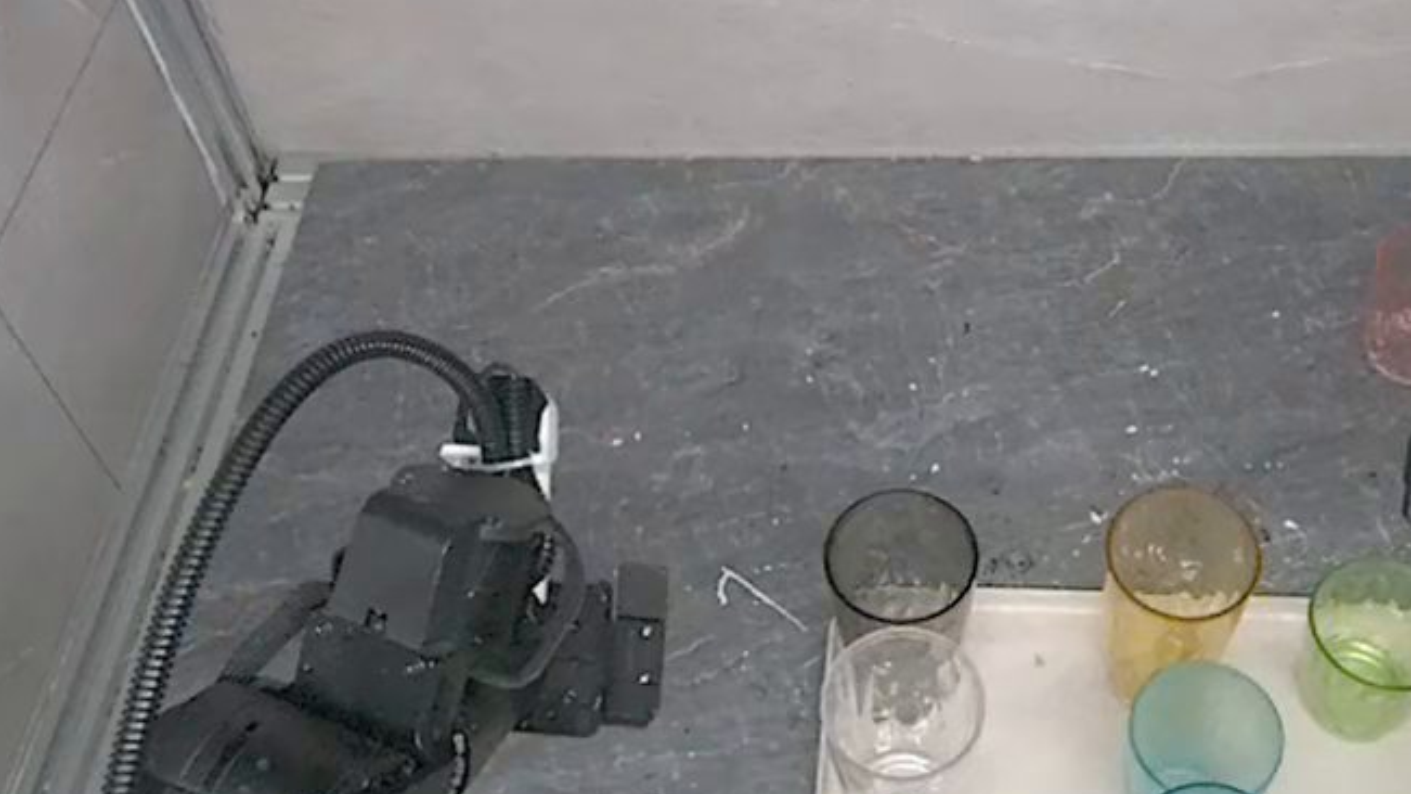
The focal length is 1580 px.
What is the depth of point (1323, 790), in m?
0.915
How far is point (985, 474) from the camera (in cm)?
105.7
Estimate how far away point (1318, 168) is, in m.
1.241
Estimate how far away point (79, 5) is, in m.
1.060
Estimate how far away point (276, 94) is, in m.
1.224
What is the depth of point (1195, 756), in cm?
90.1
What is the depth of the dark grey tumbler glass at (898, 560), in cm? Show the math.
Opposite edges: (818, 560), (978, 560)
Actual size ≈ 8.8 cm
Size in pixels = 978 - 818 = 160 px
Depth = focal length × actual size / size in pixels = 1580 × 8.8 / 160 = 86.9 cm
